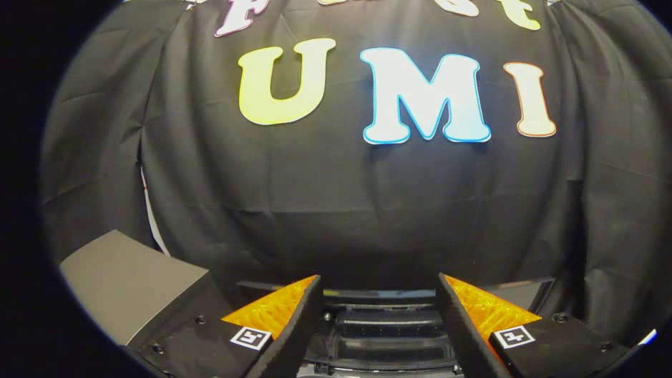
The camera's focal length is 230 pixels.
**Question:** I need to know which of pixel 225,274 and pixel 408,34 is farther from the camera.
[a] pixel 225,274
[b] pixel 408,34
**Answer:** [a]

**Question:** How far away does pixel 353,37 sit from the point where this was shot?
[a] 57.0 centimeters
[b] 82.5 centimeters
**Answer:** [a]

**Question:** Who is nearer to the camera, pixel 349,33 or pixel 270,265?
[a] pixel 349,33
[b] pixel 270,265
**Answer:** [a]

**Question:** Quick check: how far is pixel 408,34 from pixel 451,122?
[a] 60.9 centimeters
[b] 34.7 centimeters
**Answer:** [b]

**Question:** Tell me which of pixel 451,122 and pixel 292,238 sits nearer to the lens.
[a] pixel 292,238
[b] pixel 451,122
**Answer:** [b]

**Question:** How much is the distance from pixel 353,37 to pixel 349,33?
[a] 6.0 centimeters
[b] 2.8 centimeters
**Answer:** [b]

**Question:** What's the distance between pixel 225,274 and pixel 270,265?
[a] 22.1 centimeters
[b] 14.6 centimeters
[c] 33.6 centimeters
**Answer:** [a]

